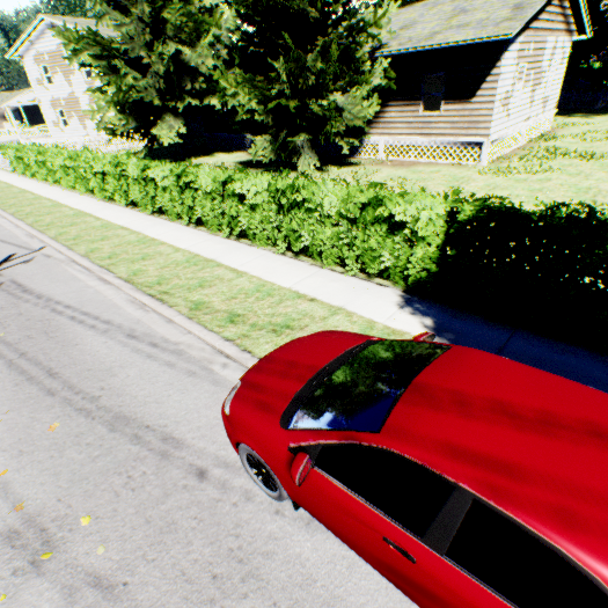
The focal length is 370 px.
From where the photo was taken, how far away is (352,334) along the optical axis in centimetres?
454

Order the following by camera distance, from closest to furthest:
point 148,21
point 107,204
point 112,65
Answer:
point 107,204, point 148,21, point 112,65

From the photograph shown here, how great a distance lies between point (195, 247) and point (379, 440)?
8.66 metres

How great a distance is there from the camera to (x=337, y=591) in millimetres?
3163

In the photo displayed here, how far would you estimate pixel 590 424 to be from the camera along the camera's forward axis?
2.49 meters

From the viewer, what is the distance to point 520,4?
14.2m

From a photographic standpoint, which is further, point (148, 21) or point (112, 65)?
point (112, 65)

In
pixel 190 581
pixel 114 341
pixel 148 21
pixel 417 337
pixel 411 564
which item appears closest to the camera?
pixel 411 564

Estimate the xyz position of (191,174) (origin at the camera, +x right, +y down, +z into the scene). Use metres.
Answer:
(-3.32, -3.80, 10.81)

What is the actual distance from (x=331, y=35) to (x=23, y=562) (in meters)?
17.1

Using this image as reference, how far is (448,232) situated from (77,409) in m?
6.66

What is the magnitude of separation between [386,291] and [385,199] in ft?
5.65

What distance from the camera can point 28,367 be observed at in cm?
616

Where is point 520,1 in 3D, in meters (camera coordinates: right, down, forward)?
(8.22, -11.50, 14.34)

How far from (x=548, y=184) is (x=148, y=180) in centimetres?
1382

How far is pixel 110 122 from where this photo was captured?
21.1 metres

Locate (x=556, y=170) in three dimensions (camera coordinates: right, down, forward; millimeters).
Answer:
(9528, -5033, 14277)

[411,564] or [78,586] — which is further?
[78,586]

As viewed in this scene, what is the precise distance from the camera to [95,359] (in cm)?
623

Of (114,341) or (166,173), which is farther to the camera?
(166,173)

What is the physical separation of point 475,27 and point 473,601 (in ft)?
57.9

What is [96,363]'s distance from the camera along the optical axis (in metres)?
6.14

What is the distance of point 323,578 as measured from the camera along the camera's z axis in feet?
10.7
